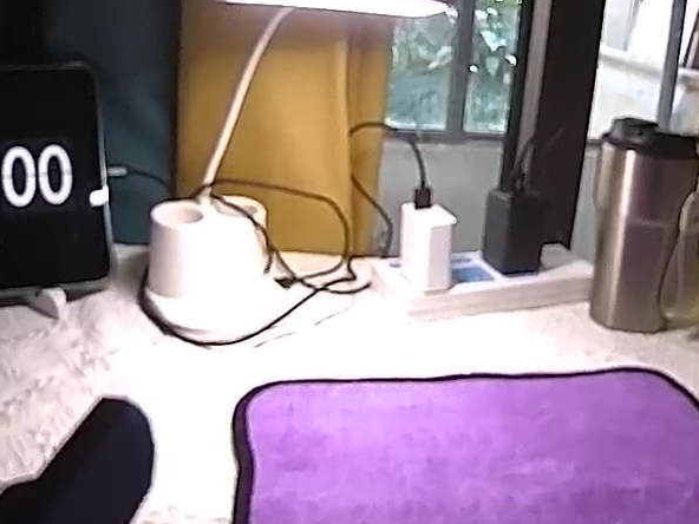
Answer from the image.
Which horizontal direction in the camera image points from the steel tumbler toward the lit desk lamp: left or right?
Left

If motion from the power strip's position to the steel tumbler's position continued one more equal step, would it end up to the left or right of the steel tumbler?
Right

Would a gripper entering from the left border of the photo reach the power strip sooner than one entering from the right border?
No

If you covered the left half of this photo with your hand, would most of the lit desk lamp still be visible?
No

